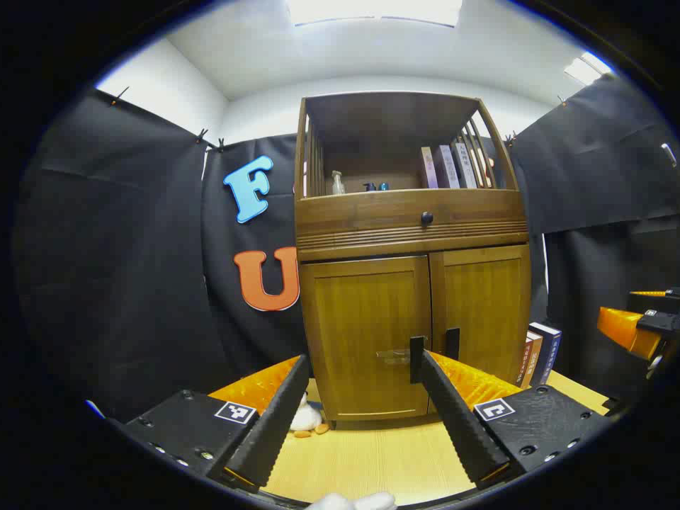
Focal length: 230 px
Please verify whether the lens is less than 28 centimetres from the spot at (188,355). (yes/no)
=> no
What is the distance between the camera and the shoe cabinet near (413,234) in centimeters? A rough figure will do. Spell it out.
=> forty-three centimetres
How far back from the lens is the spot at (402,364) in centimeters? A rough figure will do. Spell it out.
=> forty-two centimetres
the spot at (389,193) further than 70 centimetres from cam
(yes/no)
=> no
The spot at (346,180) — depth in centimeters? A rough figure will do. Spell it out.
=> eighty-one centimetres
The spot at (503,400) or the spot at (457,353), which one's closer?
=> the spot at (503,400)
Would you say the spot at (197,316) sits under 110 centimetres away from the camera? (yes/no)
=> yes
